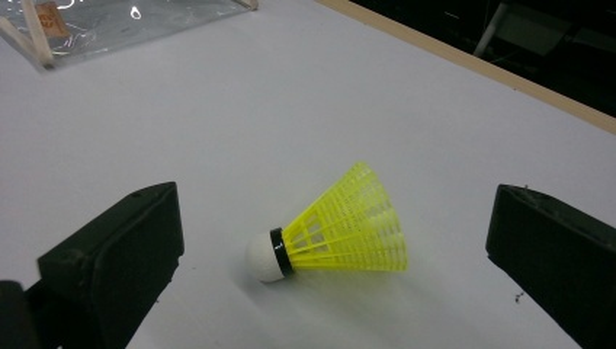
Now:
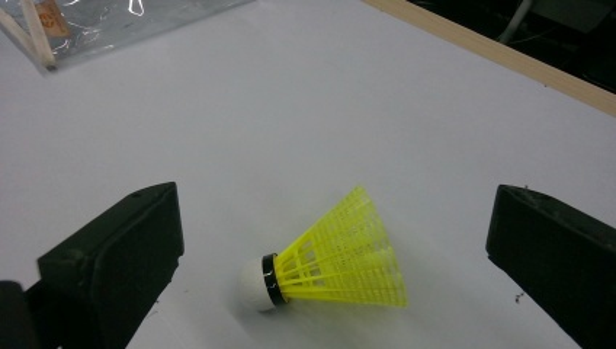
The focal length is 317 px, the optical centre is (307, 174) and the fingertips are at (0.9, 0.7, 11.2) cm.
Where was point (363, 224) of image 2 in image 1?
[366, 191]
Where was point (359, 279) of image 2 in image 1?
[363, 242]
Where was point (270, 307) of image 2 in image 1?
[278, 278]
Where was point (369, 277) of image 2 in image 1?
[373, 238]
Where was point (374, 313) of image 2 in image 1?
[374, 283]
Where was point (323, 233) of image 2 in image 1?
[328, 203]
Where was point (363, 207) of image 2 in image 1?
[365, 176]
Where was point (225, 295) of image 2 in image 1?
[233, 269]
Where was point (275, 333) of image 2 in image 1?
[281, 303]
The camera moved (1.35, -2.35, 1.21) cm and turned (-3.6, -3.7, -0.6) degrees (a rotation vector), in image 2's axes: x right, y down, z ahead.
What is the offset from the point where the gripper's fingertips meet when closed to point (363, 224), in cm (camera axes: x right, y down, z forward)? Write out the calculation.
Match in image 1: (366, 191)
Lens distortion: small
Without the rotation = (366, 191) rotated by (3.6, 3.7, 0.6) degrees = (387, 172)
Parallax in y = 172 − 224 = -52 px
Pixels from centre = 172 − 174 = -2 px
Depth = (focal length × move down − pixels from centre × move ahead) ÷ parallax = (317 × (-2.35) − (-2) × 1.21) ÷ (-52) = (-744.95 − (-2.42)) ÷ (-52) = -742.53 ÷ (-52) = 14.3 cm
Right of the camera = (x − centre x) × depth ÷ focal length = (363 − 307) × 14.3 ÷ 317 = 2.5 cm
Down from the camera = (y − centre y) × depth ÷ focal length = (224 − 174) × 14.3 ÷ 317 = 2.3 cm
From the fingertips = (right, down, depth) − fingertips = (2.5, 2.3, 14.3) − (0.9, 0.7, 11.2) = (1.6, 1.6, 3.1) cm
Between the fingers? no
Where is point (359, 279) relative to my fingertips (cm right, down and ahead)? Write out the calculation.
Match in image 1: (363, 242)
Lens distortion: small
Without the rotation = (363, 242) rotated by (3.6, 3.7, 0.6) degrees = (383, 223)
Parallax in y = 223 − 279 = -56 px
Pixels from centre = 223 − 174 = 49 px
Depth = (focal length × move down − pixels from centre × move ahead) ÷ parallax = (317 × (-2.35) − 49 × 1.21) ÷ (-56) = (-744.95 − 59.29) ÷ (-56) = -804.24 ÷ (-56) = 14.4 cm
Right of the camera = (x − centre x) × depth ÷ focal length = (359 − 307) × 14.4 ÷ 317 = 2.4 cm
Down from the camera = (y − centre y) × depth ÷ focal length = (279 − 174) × 14.4 ÷ 317 = 4.8 cm
From the fingertips = (right, down, depth) − fingertips = (2.4, 4.8, 14.4) − (0.9, 0.7, 11.2) = (1.5, 4.1, 3.2) cm
Between the fingers? no
